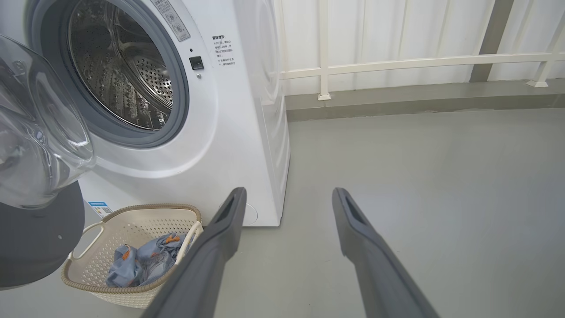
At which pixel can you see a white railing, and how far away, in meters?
(397,62), 1.023 meters

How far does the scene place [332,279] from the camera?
0.485 m

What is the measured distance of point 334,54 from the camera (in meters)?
1.069

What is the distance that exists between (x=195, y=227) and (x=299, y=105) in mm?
824

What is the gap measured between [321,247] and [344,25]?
95.6 centimetres

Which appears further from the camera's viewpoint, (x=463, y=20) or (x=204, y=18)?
(x=463, y=20)

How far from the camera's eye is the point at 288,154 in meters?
0.823

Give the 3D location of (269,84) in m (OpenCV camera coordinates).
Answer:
(-0.024, -0.173, 0.518)

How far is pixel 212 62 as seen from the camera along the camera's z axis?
0.361 metres

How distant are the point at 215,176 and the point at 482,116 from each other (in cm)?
117.2

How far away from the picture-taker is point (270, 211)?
560 millimetres

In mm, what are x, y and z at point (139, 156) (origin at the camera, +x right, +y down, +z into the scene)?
(-337, -3, 528)

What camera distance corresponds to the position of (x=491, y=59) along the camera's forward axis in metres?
0.972

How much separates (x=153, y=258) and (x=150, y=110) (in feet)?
1.252

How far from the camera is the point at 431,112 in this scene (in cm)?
106.7

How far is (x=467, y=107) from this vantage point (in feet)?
3.326

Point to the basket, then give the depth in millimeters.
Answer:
(133,212), 590 millimeters

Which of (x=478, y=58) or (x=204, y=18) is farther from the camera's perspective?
(x=478, y=58)

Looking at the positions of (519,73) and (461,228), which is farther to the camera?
(519,73)
